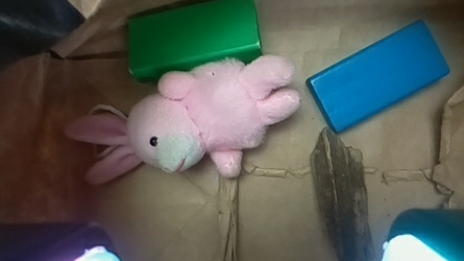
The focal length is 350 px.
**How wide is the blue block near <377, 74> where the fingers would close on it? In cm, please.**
2.9 centimeters

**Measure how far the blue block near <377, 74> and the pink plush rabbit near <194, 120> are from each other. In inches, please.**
3.5 inches

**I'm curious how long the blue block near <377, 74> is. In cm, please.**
6.3 centimeters

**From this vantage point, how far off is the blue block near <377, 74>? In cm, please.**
16.0 centimeters

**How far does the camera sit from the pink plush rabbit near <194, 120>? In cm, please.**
14.8 centimeters

